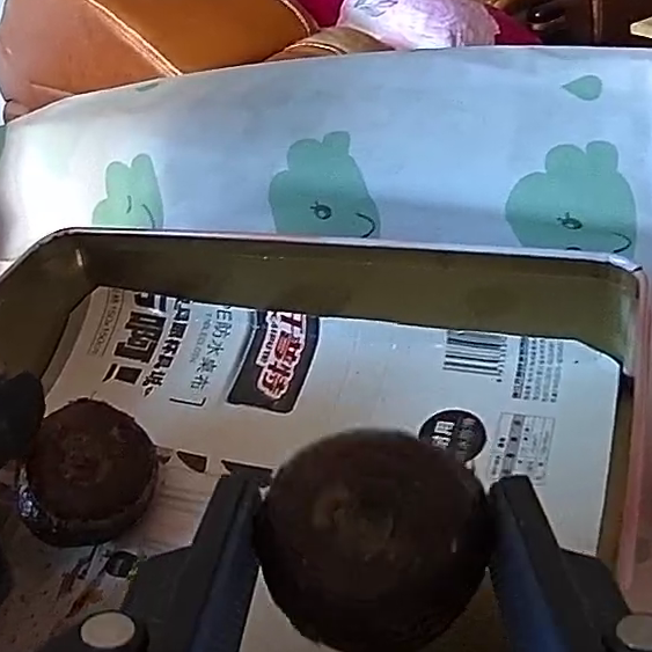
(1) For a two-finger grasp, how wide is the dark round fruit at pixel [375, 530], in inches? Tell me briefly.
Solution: 1.4 inches
